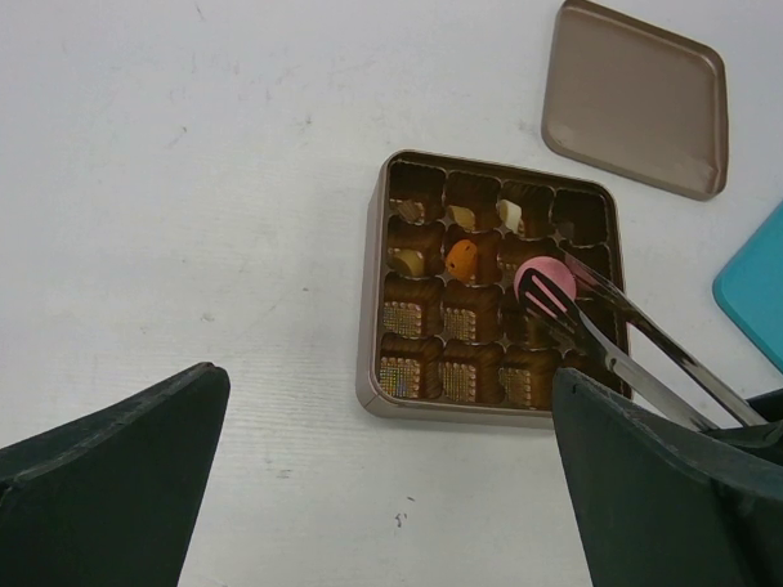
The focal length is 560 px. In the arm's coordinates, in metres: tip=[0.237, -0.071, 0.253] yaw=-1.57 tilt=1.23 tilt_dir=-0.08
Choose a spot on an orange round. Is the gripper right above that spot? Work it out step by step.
Orange round: pixel (462, 251)
Where the gripper would land: (314, 458)
Offset right in the image ≈ 0.096 m
Offset up in the image ≈ 0.148 m
Image right, in the arm's axes = (cos(yaw), sin(yaw)) = (cos(-1.57), sin(-1.57)) = (0.001, -1.000)
Image up, in the arm's axes = (-sin(yaw), cos(yaw)) = (1.000, 0.001)
Move = offset right × image right + offset up × image up = 0.096 × (0.001, -1.000) + 0.148 × (1.000, 0.001) = (0.148, -0.096) m
Goal = tip + move = (0.237, -0.071) + (0.148, -0.096) = (0.385, -0.167) m
Distance to move = √(0.148² + (-0.096)²) = 0.176 m
Lined up (within 0.02 m)? 0.176 ≥ 0.02, so no
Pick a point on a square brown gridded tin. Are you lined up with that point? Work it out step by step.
Square brown gridded tin: pixel (459, 359)
Where the gripper would land: (314, 458)
Offset right in the image ≈ 0.098 m
Offset up in the image ≈ 0.072 m
Image right, in the arm's axes = (cos(yaw), sin(yaw)) = (cos(-1.57), sin(-1.57)) = (0.001, -1.000)
Image up, in the arm's axes = (-sin(yaw), cos(yaw)) = (1.000, 0.001)
Move = offset right × image right + offset up × image up = 0.098 × (0.001, -1.000) + 0.072 × (1.000, 0.001) = (0.072, -0.098) m
Goal = tip + move = (0.237, -0.071) + (0.072, -0.098) = (0.309, -0.169) m
Distance to move = √(0.072² + (-0.098)²) = 0.122 m
Lined up (within 0.02 m)? 0.122 ≥ 0.02, so no
